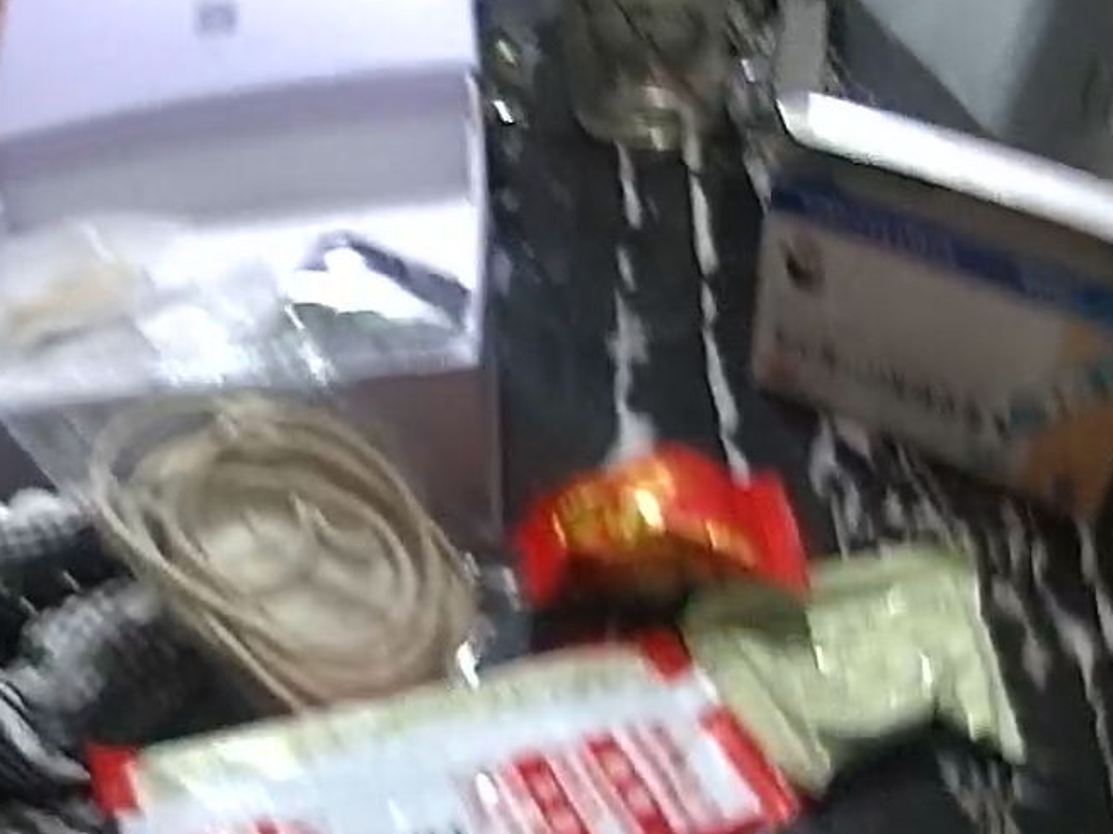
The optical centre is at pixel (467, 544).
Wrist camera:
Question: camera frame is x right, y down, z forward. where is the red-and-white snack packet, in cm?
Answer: [-0.2, 5.1, 19.2]

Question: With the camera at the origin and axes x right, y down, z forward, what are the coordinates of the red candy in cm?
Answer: [4.6, -1.0, 23.5]

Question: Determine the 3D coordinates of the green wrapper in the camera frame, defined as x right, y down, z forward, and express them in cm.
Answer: [9.5, 2.4, 21.6]

